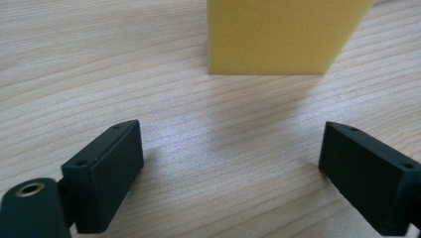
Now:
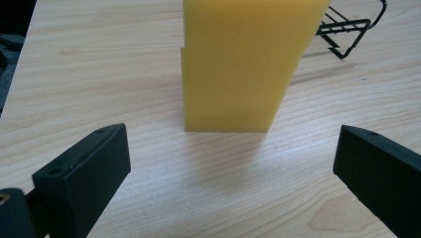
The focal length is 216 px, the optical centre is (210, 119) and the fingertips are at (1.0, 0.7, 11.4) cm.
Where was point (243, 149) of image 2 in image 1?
[292, 97]
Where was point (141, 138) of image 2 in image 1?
[149, 84]
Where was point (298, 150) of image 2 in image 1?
[371, 98]
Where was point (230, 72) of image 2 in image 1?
out of view
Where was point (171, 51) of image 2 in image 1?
out of view
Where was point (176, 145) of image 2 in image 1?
[197, 93]
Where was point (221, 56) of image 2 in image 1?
out of view
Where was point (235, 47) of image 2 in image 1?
out of view
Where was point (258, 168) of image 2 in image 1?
[316, 122]
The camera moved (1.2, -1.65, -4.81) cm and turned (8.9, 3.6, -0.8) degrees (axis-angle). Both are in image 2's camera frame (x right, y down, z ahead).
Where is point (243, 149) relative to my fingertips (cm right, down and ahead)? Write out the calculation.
Match in image 1: (292, 97)
Lens distortion: small
Without the rotation = (292, 97) rotated by (-8.9, -3.6, 0.8) degrees = (277, 132)
Parallax in x = 277 − 243 = 34 px
Pixels from centre = 277 − 210 = 67 px
Depth = (focal length × move right − pixels from centre × move ahead) ÷ parallax = (216 × 1.2 − 67 × (-4.81)) ÷ 34 = (259.2 − (-322.27)) ÷ 34 = 581.47 ÷ 34 = 17.1 cm
Right of the camera = (x − centre x) × depth ÷ focal length = (243 − 210) × 17.1 ÷ 216 = 2.6 cm
Down from the camera = (y − centre y) × depth ÷ focal length = (149 − 119) × 17.1 ÷ 216 = 2.4 cm
Offset = (right, down, depth) − fingertips = (2.6, 2.4, 17.1) − (1.0, 0.7, 11.4) = (1.6, 1.7, 5.7) cm
Between the fingers? no
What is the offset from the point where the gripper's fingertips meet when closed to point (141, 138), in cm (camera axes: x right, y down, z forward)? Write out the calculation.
Match in image 1: (149, 84)
Lens distortion: small
Without the rotation = (149, 84) rotated by (-8.9, -3.6, 0.8) degrees = (135, 117)
Parallax in y = 117 − 138 = -21 px
Pixels from centre = 117 − 119 = -2 px
Depth = (focal length × move down − pixels from centre × move ahead) ÷ parallax = (216 × (-1.65) − (-2) × (-4.81)) ÷ (-21) = (-356.4 − 9.62) ÷ (-21) = -366.02 ÷ (-21) = 17.4 cm
Right of the camera = (x − centre x) × depth ÷ focal length = (141 − 210) × 17.4 ÷ 216 = -5.6 cm
Down from the camera = (y − centre y) × depth ÷ focal length = (138 − 119) × 17.4 ÷ 216 = 1.5 cm
Offset = (right, down, depth) − fingertips = (-5.6, 1.5, 17.4) − (1.0, 0.7, 11.4) = (-6.6, 0.8, 6.0) cm
Between the fingers? no
